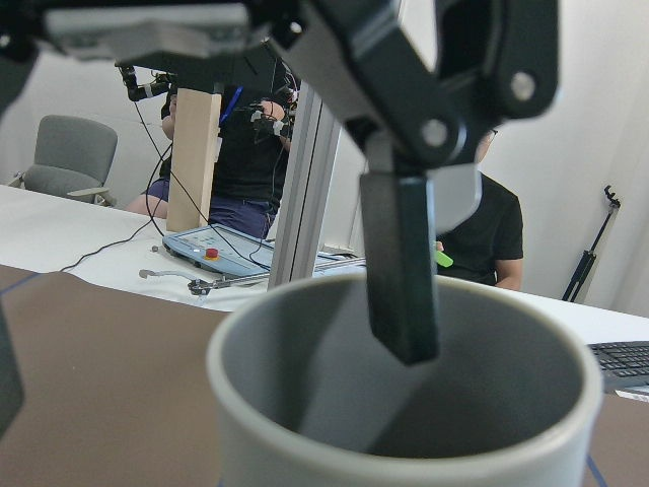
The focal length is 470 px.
1. Estimate the distance from the camera to the spot at (x=97, y=400). (in metres) Round it. Number only.
0.50
2. Compute the depth of the spot at (x=201, y=193) in camera coordinates. (in metres) Round it. Number only.
1.29
3. Could you check if the spot at (x=436, y=97) is closer to the camera than 0.034 meters?
no
4. Depth reading at the spot at (x=96, y=183)? (in metres) Round it. Number only.
2.10
